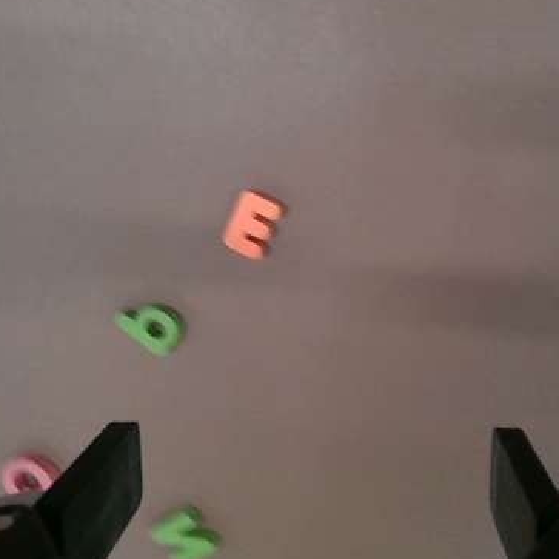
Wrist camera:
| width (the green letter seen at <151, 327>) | 3.1 cm |
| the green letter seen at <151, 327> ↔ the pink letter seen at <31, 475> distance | 13.6 cm |
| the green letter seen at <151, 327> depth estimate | 32.5 cm |
